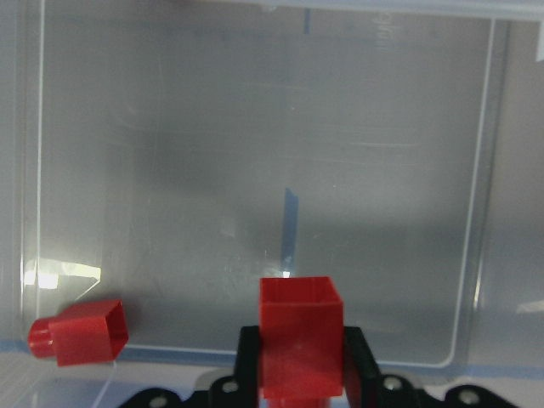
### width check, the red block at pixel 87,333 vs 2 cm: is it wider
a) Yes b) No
a) Yes

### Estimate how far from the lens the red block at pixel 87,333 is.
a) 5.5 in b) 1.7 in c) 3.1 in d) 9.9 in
d) 9.9 in

